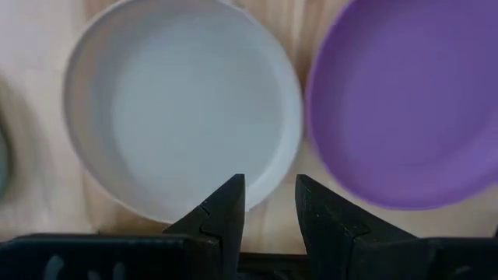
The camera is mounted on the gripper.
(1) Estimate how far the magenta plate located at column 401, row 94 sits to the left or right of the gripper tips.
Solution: Right: 120 mm
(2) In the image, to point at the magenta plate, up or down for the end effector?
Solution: Up
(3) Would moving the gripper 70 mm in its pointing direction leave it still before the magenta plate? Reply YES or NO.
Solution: YES
